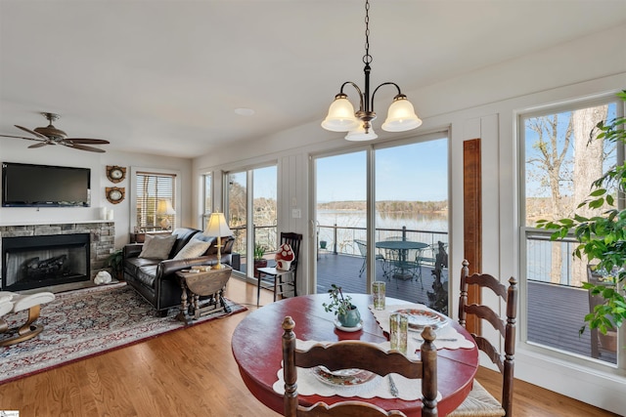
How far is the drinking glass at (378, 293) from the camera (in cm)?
174.4
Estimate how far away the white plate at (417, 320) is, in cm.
150.2
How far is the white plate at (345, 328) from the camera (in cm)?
142.8
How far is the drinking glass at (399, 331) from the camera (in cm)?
119.9
